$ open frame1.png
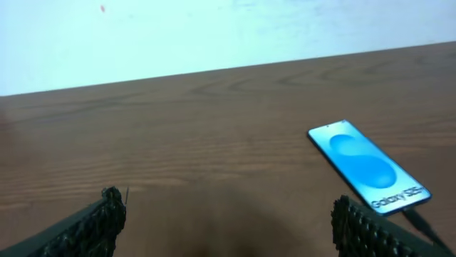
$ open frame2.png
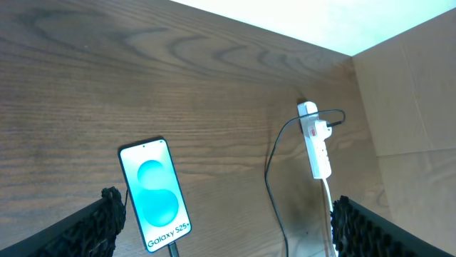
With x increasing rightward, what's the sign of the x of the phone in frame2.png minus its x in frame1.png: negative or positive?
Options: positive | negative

negative

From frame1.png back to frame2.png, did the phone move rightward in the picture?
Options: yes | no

no

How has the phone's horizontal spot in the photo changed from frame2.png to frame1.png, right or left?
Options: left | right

right

